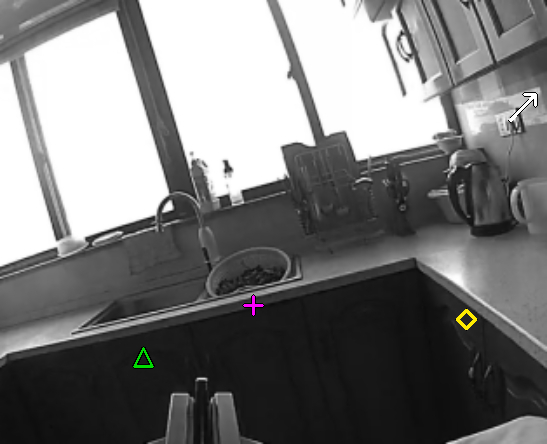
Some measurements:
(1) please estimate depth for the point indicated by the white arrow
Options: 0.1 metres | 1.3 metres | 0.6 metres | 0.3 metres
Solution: 1.3 metres
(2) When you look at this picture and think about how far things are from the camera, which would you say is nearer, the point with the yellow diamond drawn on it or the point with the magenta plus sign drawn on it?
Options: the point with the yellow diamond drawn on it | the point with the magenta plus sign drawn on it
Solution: the point with the yellow diamond drawn on it
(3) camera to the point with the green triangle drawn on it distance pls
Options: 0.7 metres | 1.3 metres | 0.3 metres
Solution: 1.3 metres
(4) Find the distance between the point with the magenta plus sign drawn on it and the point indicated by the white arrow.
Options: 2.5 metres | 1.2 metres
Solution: 1.2 metres
